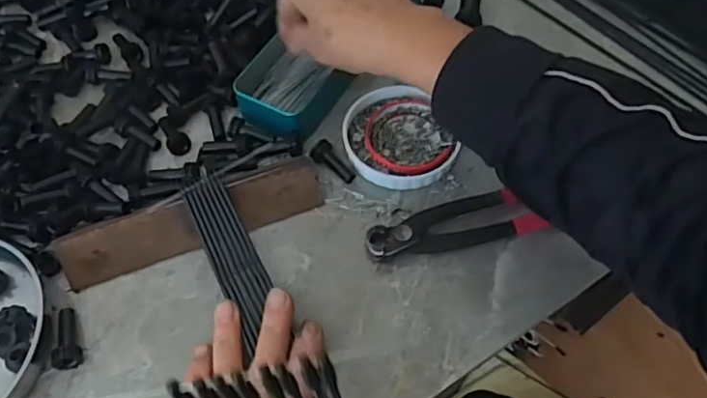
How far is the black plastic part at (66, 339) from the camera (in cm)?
37.6
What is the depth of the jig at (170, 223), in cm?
41.3
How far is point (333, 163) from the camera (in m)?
0.434
